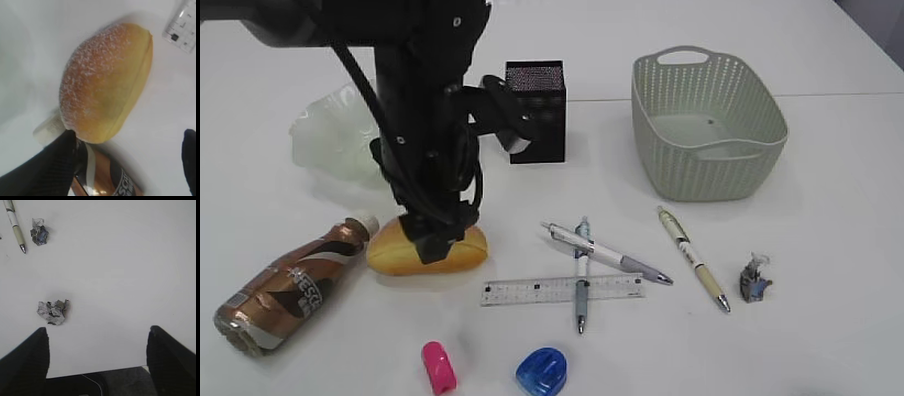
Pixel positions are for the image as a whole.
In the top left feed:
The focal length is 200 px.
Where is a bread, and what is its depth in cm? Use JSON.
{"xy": [105, 81], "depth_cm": 13.8}
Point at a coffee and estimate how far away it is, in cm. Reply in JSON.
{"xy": [105, 176], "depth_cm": 21.1}
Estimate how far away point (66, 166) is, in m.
0.103
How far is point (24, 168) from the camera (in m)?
0.079
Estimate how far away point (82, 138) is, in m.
0.173
